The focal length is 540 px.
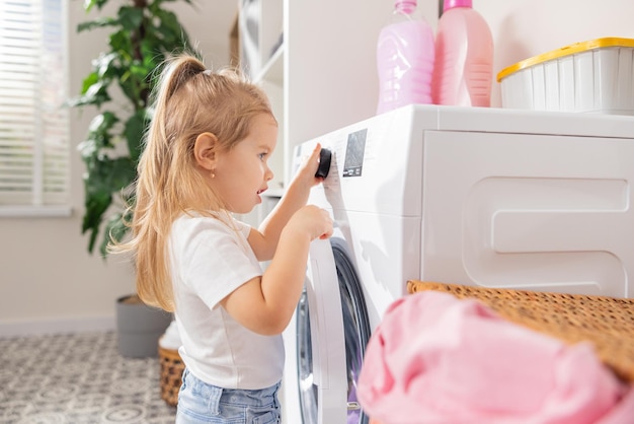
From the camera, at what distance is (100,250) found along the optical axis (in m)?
2.42

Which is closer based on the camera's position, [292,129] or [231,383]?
[231,383]

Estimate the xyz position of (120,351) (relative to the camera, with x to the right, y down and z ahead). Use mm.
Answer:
(-876, 619, 2381)

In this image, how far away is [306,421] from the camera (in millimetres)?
1068

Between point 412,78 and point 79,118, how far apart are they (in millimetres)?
1947

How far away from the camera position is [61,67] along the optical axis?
105 inches

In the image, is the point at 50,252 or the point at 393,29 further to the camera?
the point at 50,252

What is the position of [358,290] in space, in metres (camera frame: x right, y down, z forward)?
(0.06, 0.12, 0.83)

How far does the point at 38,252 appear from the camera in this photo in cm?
265

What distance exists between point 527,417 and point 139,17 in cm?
223

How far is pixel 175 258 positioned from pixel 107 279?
83.3 inches

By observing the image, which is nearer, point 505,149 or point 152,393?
point 505,149

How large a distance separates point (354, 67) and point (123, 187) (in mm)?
1258

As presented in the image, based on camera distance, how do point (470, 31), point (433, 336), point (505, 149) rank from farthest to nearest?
point (470, 31)
point (505, 149)
point (433, 336)

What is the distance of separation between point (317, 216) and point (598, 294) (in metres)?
0.42

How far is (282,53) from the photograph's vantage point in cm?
144

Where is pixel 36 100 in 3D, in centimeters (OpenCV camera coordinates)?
(-138, -55, 265)

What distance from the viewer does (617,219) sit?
751mm

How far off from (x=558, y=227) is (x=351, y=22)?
80cm

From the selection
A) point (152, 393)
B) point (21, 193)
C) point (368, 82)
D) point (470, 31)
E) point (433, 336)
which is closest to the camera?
point (433, 336)

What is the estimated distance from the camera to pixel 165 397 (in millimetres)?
1873

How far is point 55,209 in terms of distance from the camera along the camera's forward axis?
264cm

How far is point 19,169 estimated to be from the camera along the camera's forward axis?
2650 mm
